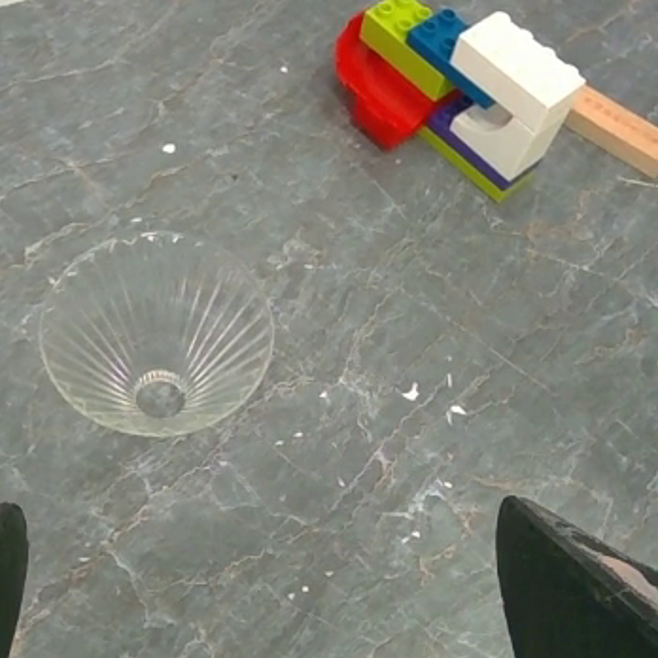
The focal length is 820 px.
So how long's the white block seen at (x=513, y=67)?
2.7 inches
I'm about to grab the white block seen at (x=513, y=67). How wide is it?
1.4 inches
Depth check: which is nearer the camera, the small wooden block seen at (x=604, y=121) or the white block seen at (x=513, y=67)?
the white block
